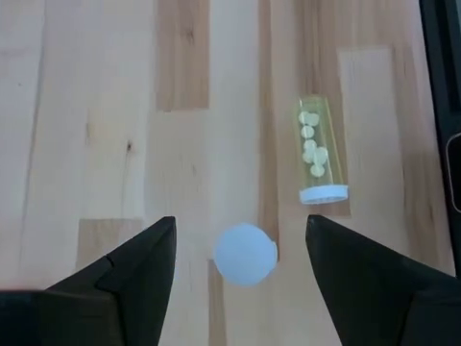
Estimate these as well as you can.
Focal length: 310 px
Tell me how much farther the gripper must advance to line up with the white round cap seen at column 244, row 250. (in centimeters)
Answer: approximately 1.7 centimeters
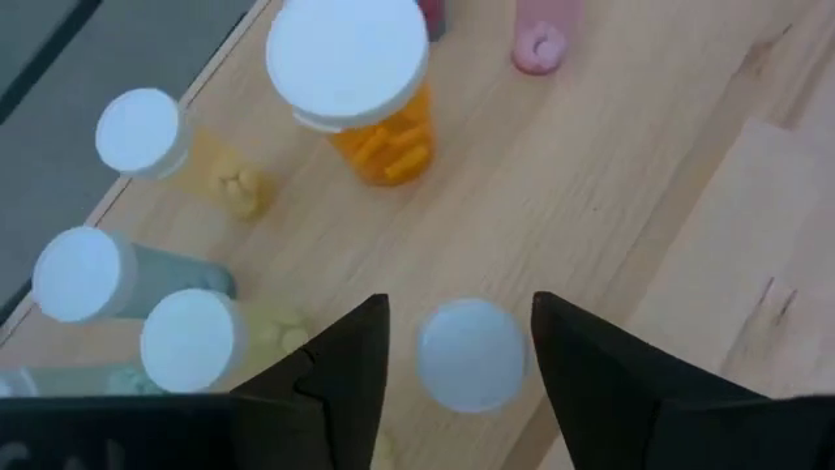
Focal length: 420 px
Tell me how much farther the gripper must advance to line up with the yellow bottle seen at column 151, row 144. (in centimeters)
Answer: approximately 2.6 centimeters
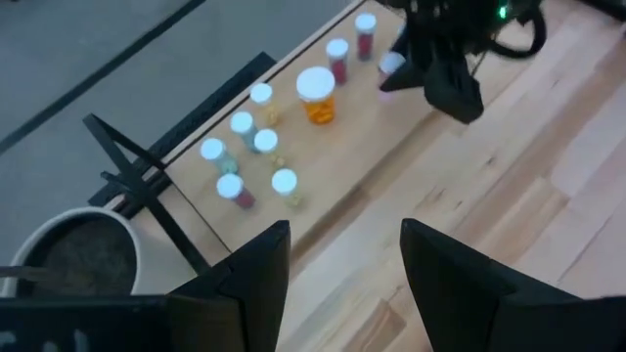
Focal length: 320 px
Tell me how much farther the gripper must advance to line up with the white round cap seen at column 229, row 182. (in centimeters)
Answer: approximately 22.1 centimeters
